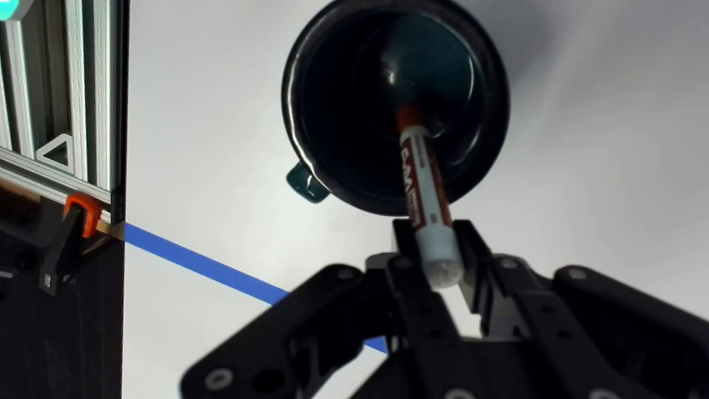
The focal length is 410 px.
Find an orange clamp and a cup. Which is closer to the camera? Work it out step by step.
Orange clamp: pixel (83, 213), depth: about 36.9 cm
Cup: pixel (343, 182), depth: about 20.4 cm
Depths: 20.4 < 36.9
Closer: cup
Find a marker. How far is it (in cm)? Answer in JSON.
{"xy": [425, 177], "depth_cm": 18.1}
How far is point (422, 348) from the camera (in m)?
0.083
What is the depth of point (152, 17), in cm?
28.6
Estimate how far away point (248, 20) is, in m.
0.270
